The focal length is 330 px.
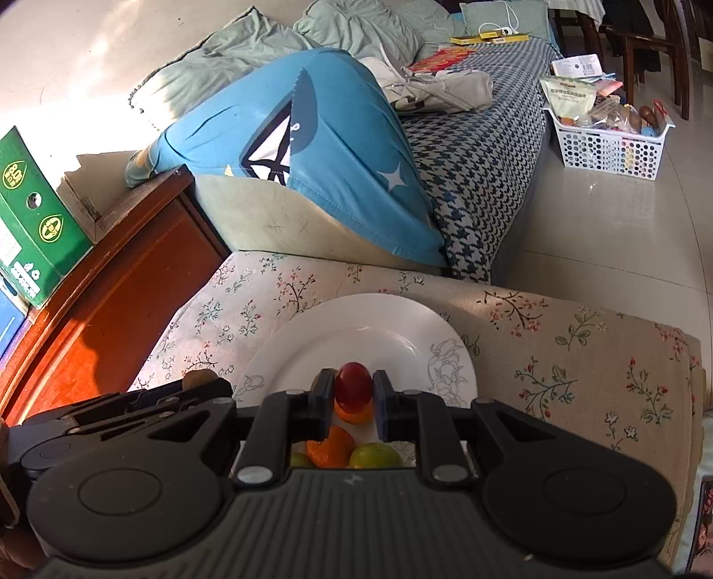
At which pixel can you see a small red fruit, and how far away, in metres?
(353,388), 0.132 metres

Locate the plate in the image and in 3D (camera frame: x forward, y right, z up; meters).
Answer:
[370,321], at (0.279, 0.016, -0.018)

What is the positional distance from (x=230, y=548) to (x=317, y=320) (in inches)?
10.42

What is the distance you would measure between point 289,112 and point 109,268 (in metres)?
0.303

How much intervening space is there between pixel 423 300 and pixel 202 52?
30.37 inches

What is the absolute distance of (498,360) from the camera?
21.9 centimetres

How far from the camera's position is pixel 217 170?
0.346m

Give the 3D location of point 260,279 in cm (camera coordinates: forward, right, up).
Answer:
(39.7, -11.2, 2.5)

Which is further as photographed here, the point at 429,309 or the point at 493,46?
the point at 493,46

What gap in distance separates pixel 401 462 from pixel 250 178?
30.3 centimetres

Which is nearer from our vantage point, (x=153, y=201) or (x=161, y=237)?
(x=153, y=201)

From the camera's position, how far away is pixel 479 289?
0.860 feet

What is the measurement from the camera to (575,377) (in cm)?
18.4

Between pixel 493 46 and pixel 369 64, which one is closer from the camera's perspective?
pixel 369 64

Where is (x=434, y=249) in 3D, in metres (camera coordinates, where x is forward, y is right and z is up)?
(0.319, 0.081, 0.050)

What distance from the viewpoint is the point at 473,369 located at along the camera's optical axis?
20.7cm

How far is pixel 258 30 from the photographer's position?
653 millimetres

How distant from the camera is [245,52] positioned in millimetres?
631

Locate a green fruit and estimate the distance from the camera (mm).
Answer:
(375,455), 180 mm

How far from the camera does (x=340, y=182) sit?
26.3 centimetres
